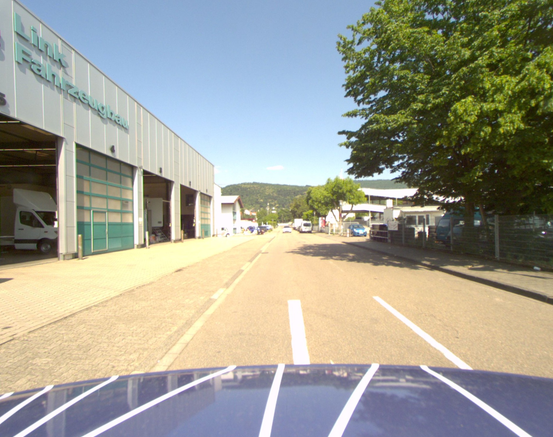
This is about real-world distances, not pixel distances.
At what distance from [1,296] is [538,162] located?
13769 millimetres

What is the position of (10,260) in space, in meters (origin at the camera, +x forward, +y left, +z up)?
(12.45, 11.69, -1.86)

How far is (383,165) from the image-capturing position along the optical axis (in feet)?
46.4

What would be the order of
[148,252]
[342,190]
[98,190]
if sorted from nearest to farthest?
[98,190] → [148,252] → [342,190]

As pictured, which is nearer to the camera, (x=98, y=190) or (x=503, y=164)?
(x=503, y=164)

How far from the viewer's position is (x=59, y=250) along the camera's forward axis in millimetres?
13354

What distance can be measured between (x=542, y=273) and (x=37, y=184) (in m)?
45.5

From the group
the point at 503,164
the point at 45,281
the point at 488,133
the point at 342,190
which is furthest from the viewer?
the point at 342,190

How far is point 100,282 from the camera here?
772 cm

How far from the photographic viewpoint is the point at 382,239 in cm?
2113

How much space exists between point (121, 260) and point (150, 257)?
3.91 feet

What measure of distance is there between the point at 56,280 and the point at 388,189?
53.3m

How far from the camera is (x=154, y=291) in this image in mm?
6975

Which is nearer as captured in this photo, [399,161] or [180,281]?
[180,281]

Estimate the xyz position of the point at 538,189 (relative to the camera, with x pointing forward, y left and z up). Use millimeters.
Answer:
(8933, -8604, 935)

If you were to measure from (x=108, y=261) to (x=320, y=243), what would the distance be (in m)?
14.2

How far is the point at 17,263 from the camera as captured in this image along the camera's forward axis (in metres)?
11.3

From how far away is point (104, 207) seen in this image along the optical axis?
1362 cm

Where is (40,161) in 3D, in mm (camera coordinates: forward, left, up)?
(28203, 23373, 5605)

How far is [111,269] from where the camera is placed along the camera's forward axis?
9747 millimetres

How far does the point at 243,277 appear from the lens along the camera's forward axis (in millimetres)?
9196

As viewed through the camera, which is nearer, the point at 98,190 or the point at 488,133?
the point at 488,133

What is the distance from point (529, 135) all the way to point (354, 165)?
620 cm
